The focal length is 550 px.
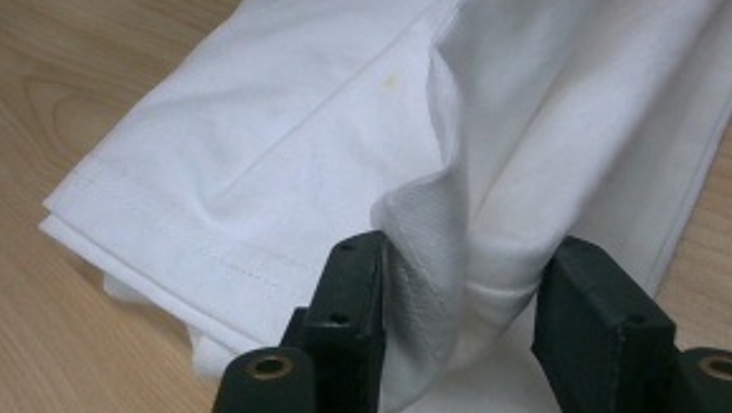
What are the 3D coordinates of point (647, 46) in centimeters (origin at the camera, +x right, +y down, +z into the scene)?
(6.4, -3.6, 12.2)

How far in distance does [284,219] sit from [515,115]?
2.65 inches

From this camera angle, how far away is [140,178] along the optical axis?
0.175m

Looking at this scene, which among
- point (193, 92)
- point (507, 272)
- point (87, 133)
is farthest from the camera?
point (87, 133)

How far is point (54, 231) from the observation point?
175mm

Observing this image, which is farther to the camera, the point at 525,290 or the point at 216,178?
the point at 216,178

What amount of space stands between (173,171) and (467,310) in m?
0.112

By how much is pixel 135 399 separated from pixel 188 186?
62 millimetres

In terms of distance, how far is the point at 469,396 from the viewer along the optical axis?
0.126m

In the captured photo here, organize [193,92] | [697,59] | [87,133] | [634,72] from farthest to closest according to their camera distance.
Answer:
[87,133], [193,92], [697,59], [634,72]

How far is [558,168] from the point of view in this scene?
0.338ft

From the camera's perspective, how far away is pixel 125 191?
0.174 meters

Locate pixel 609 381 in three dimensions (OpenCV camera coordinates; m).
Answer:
(0.031, 0.023, 0.067)

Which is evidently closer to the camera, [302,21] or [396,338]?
[396,338]

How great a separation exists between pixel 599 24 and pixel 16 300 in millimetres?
195

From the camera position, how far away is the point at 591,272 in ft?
0.267

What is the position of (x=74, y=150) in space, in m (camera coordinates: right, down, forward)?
(-0.108, -0.020, 0.217)

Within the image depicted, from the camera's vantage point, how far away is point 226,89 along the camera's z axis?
19.0 centimetres

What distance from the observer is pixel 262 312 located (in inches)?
5.19

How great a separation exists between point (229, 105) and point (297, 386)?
13.7cm

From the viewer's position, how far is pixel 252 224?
15.7cm

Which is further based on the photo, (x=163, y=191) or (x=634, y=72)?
(x=163, y=191)

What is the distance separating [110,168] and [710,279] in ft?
0.568
